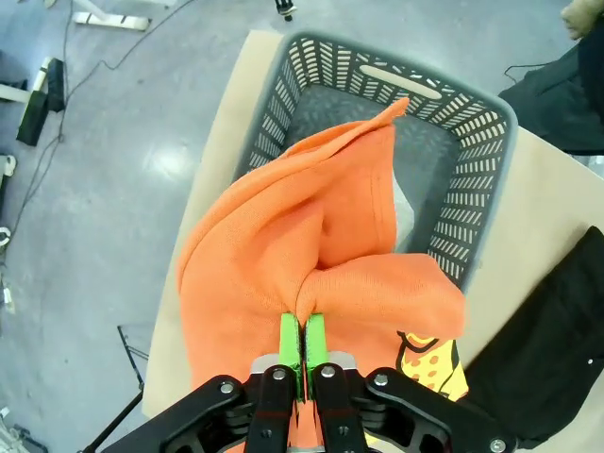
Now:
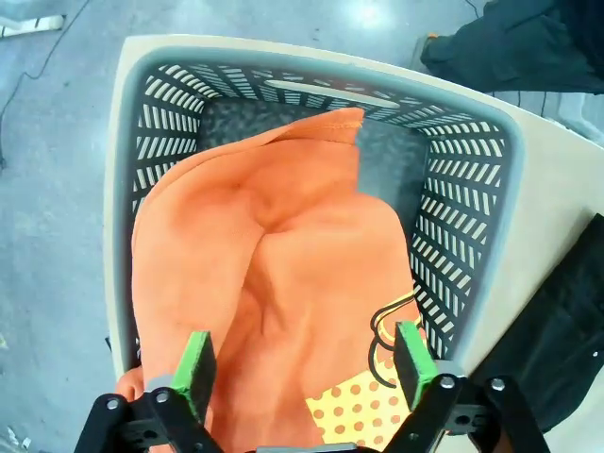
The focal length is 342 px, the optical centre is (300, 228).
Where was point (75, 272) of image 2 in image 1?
[105, 255]
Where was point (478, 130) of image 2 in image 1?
[490, 120]
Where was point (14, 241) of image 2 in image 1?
[53, 213]
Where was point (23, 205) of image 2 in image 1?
[71, 181]
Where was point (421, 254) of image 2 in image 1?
[446, 219]
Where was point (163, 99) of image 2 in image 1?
[292, 63]
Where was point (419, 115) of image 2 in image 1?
[453, 108]
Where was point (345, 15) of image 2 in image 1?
hidden
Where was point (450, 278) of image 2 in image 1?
[467, 222]
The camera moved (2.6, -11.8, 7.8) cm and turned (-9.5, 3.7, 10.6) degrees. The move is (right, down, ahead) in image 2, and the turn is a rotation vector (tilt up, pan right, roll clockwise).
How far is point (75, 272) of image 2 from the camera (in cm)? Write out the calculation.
In image 1: (105, 255)
Lens distortion: too large to triangulate
Depth by eye ≈ 124.3 cm
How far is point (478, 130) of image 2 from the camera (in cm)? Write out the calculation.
In image 1: (490, 120)
Lens distortion: too large to triangulate
Depth by eye ≈ 19.2 cm
